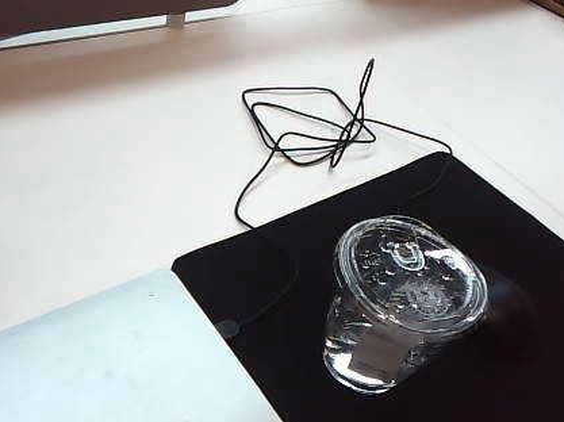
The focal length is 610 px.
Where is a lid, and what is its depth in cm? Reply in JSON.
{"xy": [414, 280], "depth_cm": 38.6}
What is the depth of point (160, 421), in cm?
38.5
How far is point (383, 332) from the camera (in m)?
0.376
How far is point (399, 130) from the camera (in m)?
0.706
